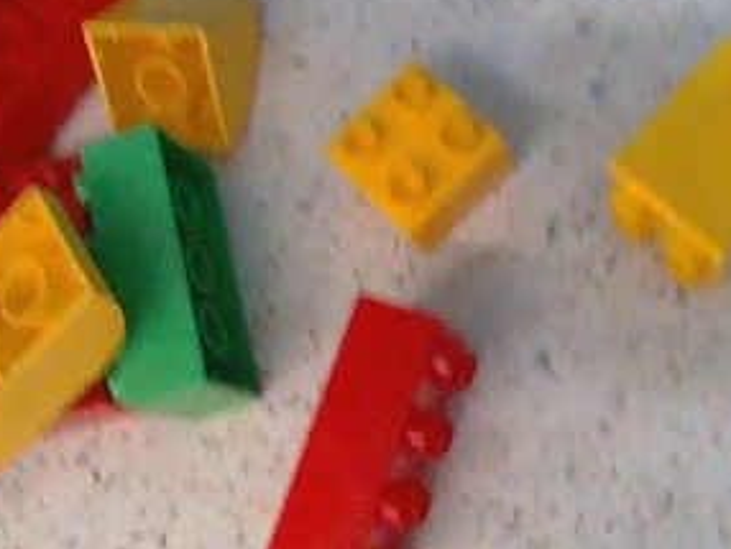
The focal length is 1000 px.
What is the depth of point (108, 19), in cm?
24.1
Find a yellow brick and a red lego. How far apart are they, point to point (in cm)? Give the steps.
Yellow brick: pixel (417, 151), depth: about 22.9 cm
Red lego: pixel (359, 491), depth: about 20.1 cm
Gap across the image: about 7.2 cm
Depth gap = 22.9 - 20.1 = 2.8 cm
Distance = sqrt(gap across the image^2 + depth gap^2) = sqrt(7.2^2 + 2.8^2) = 7.7 cm
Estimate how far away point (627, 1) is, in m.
0.250
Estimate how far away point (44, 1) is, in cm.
25.3
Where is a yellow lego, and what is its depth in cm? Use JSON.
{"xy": [14, 343], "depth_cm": 20.7}
